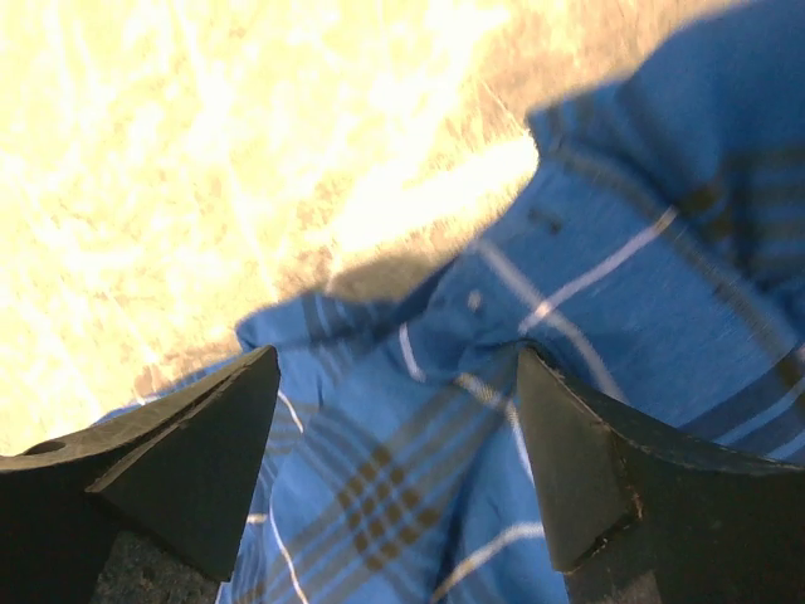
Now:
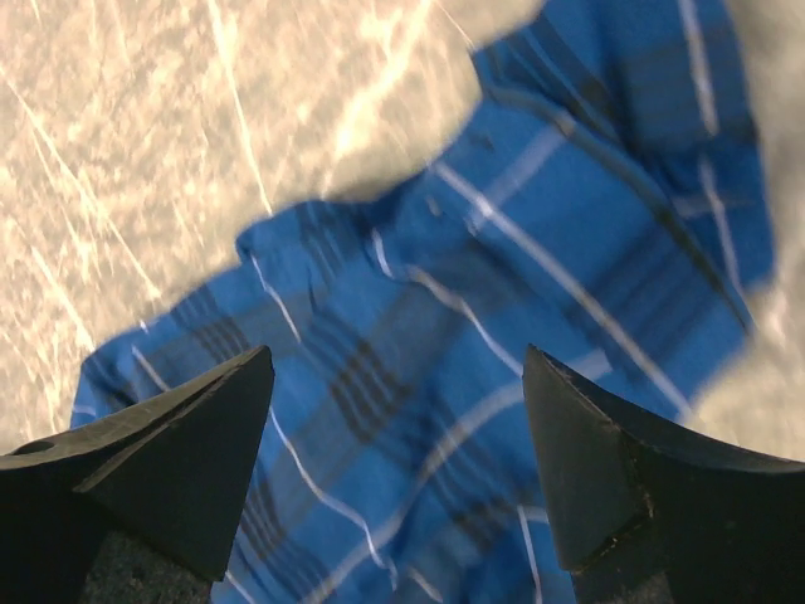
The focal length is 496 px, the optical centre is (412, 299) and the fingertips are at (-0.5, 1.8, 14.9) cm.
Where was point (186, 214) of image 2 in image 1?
[180, 281]
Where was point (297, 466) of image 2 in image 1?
[292, 578]
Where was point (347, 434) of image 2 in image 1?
[353, 554]
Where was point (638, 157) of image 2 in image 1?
[757, 283]
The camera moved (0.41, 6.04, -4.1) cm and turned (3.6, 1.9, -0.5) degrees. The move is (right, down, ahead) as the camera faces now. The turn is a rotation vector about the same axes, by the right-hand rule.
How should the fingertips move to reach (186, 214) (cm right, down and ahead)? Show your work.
In image 1: (180, 281)
Lens distortion: small
With the camera's turn undone = (180, 281) rotated by (-3.6, -1.9, 0.5) degrees = (160, 310)
Disparity in y = 310 - 214 = 96 px
Pixels from centre = 310 - 299 = 11 px
Depth = (focal length · move down - pixels from centre · move ahead) / disparity = (496 · 6.04 - 11 · (-4.1)) / 96 = (2995.84 - (-45.1)) / 96 = 3040.94 / 96 = 31.7 cm
Right of the camera = (x - centre x) · depth / focal length = (186 - 412) · 31.7 / 496 = -14.4 cm
Down from the camera = (y - centre y) · depth / focal length = (214 - 299) · 31.7 / 496 = -5.4 cm
From the fingertips = (right, down, depth) - fingertips = (-14.4, -5.4, 31.7) - (-0.5, 1.8, 14.9) = (-13.9, -7.2, 16.8) cm
Between the fingers? no
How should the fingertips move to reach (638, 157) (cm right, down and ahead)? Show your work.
In image 1: (757, 283)
Lens distortion: small
With the camera's turn undone = (757, 283) rotated by (-3.6, -1.9, 0.5) degrees = (733, 317)
Disparity in y = 317 - 157 = 160 px
Pixels from centre = 317 - 299 = 18 px
Depth = (focal length · move down - pixels from centre · move ahead) / disparity = (496 · 6.04 - 18 · (-4.1)) / 160 = (2995.84 - (-73.8)) / 160 = 3069.64 / 160 = 19.2 cm
Right of the camera = (x - centre x) · depth / focal length = (638 - 412) · 19.2 / 496 = 8.7 cm
Down from the camera = (y - centre y) · depth / focal length = (157 - 299) · 19.2 / 496 = -5.5 cm
From the fingertips = (right, down, depth) - fingertips = (8.7, -5.5, 19.2) - (-0.5, 1.8, 14.9) = (9.2, -7.3, 4.3) cm
Between the fingers? no
